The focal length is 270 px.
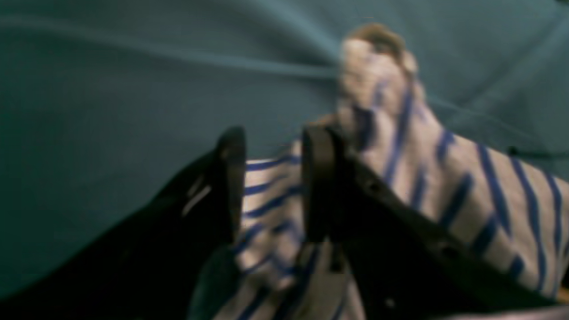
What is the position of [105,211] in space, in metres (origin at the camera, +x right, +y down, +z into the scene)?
(-0.110, 0.032, 0.164)

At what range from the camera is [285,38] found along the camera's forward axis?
8.53 inches

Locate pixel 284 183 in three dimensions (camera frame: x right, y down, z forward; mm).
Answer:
(0, 16, 188)

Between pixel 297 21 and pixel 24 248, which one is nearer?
pixel 24 248

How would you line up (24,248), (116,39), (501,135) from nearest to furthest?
(24,248) → (116,39) → (501,135)

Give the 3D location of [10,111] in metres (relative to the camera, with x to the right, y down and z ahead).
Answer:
(-0.166, -0.030, 0.162)

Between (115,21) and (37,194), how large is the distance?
12.3 centimetres

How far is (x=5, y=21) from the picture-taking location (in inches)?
6.74

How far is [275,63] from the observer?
0.689ft

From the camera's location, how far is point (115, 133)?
0.174m

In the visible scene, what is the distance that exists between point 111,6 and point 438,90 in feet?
0.873

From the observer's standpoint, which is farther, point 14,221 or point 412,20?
point 412,20

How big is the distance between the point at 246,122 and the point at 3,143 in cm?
14.6

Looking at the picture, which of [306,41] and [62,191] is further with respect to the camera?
[306,41]

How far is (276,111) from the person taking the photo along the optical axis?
203 millimetres

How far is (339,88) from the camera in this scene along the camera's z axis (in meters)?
0.218

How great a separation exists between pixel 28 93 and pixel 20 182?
5.5 cm

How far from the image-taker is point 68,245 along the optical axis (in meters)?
0.156

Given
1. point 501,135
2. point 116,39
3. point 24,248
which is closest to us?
point 24,248

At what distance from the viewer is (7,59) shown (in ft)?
0.549

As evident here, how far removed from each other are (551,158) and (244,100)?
29.6 centimetres

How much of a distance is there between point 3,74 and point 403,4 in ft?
1.017

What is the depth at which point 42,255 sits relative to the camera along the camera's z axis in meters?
0.152
